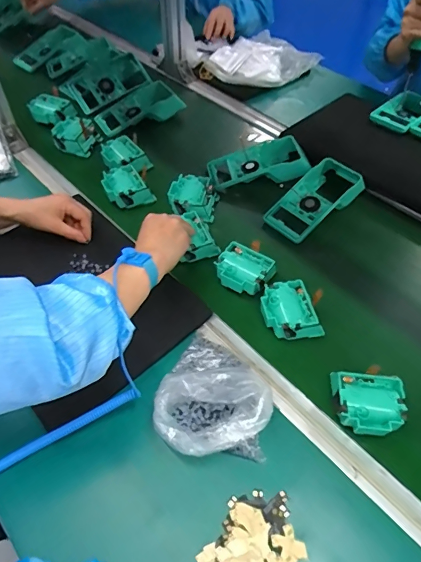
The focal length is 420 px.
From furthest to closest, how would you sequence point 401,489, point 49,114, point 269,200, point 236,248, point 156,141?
point 156,141 > point 49,114 > point 269,200 > point 236,248 > point 401,489

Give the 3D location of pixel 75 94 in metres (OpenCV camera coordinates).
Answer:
(-0.313, -0.432, 0.965)

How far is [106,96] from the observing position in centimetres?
98.1

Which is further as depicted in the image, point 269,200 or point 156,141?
point 156,141

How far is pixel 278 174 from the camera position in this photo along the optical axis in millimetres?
774

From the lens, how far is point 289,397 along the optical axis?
51.7 cm

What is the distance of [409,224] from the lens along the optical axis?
71.6 centimetres

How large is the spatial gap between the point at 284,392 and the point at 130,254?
255 mm

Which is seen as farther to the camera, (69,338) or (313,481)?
(313,481)

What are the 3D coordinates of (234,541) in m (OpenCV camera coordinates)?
(0.024, 0.258, 0.413)

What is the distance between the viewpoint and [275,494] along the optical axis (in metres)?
0.44

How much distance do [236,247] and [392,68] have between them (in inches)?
27.46

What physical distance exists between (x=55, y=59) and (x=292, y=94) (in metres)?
0.65

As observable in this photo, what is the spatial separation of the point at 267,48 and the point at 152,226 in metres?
0.79

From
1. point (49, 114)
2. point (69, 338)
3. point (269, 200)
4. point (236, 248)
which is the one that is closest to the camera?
point (69, 338)

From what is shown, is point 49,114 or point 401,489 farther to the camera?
point 49,114

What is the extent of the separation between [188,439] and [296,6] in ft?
5.07

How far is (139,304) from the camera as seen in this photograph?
47.2cm

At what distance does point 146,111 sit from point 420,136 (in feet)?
1.88

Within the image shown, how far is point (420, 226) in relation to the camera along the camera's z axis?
2.340 feet

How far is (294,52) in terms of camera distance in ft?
3.57

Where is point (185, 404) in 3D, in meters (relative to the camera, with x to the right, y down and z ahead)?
(-0.031, 0.149, 0.501)

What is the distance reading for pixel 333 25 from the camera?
1583 millimetres
